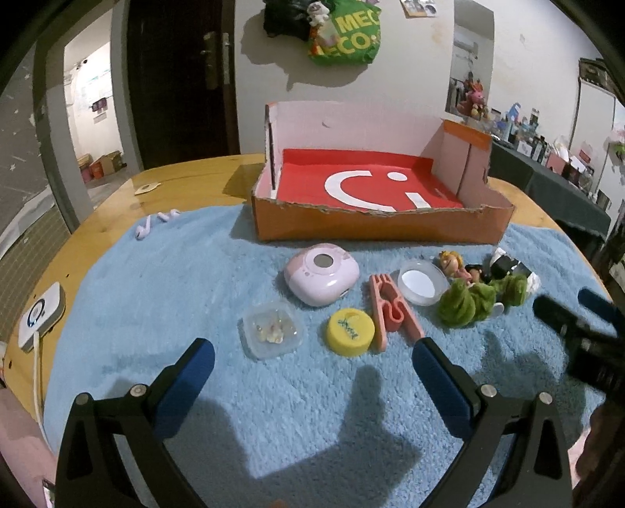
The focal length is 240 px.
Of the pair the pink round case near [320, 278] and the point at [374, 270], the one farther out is the point at [374, 270].
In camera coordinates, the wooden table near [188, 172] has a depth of 16.3 inches.
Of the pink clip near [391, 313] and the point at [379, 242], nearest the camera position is the pink clip near [391, 313].
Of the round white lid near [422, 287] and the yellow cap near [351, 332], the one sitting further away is the round white lid.
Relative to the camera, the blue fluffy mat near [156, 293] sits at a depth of 6.6 inches.
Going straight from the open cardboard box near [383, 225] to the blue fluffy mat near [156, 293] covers 7.7 inches.
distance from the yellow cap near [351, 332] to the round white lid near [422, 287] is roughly 2.8 inches
